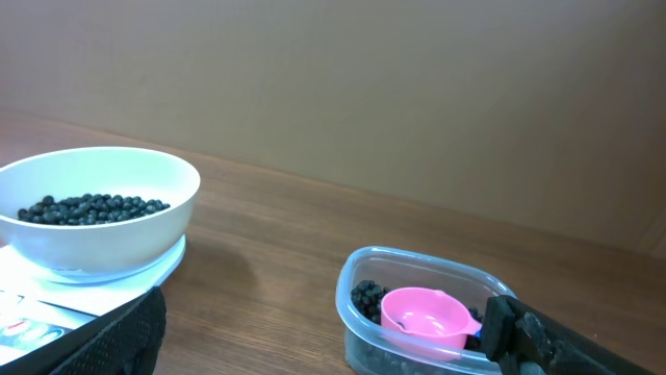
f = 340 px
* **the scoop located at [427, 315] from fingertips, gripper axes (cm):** 8.9 to the right, 16.4 down, 16.1 forward
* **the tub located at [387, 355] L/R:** right
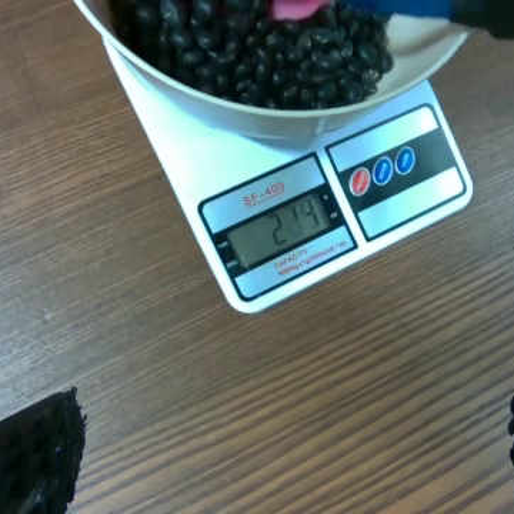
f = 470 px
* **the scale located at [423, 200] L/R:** right
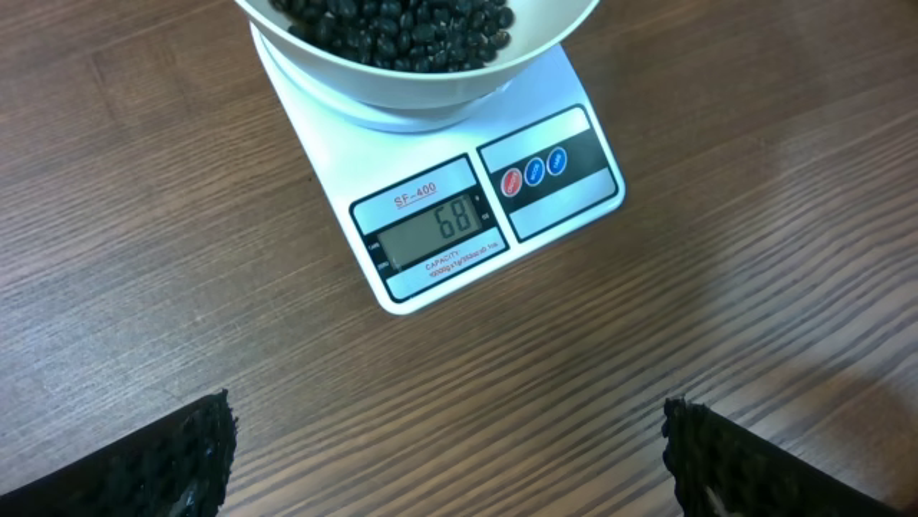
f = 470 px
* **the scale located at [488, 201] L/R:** right
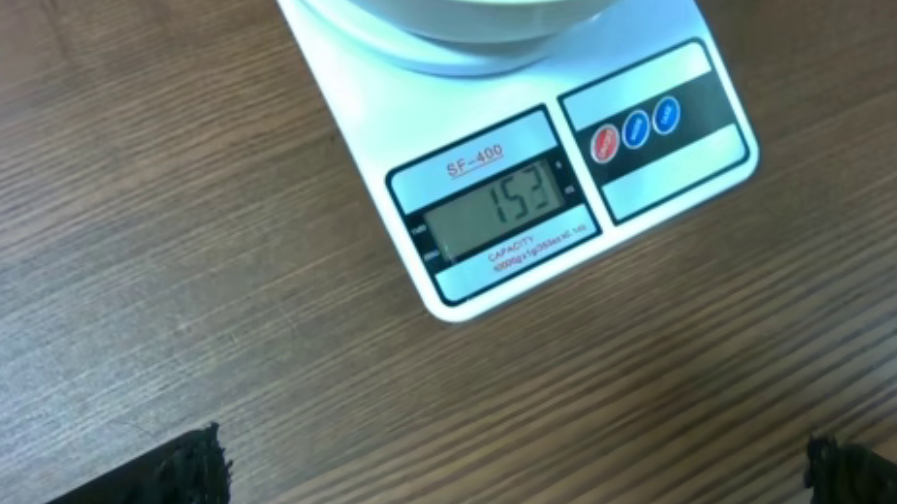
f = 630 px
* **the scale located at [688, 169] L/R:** right
